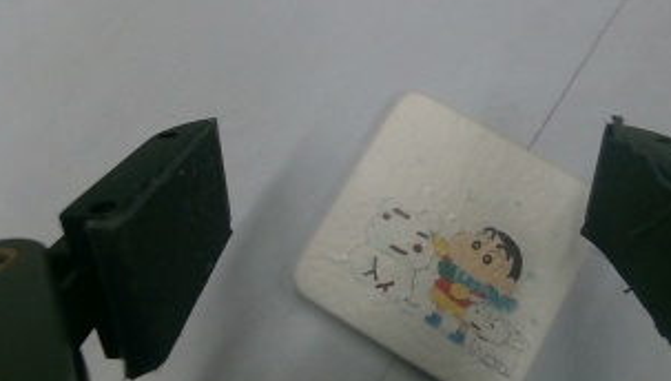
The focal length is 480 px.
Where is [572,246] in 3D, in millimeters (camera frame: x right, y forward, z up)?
(56, 109, -13)

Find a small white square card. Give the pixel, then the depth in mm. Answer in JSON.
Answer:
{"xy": [444, 251], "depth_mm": 110}

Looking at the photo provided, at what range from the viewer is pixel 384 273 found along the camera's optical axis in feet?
0.36

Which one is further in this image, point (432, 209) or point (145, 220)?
point (432, 209)

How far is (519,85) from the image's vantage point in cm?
12.3

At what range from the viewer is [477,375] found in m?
0.10

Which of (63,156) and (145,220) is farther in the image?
(63,156)

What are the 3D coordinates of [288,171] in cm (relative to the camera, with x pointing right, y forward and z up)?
(-1.1, 12.3, 0.5)

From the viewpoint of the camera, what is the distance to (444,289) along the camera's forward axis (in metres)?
0.11

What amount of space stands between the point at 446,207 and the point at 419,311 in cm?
2.5

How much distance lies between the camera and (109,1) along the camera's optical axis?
13.8 cm

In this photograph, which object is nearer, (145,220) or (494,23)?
(145,220)

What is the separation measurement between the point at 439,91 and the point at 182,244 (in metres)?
0.07

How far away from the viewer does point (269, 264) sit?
11.8 cm

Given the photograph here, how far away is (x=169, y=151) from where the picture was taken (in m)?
0.09

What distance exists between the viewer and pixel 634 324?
108 mm

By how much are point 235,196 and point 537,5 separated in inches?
3.76

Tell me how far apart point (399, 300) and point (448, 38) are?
7.0 cm
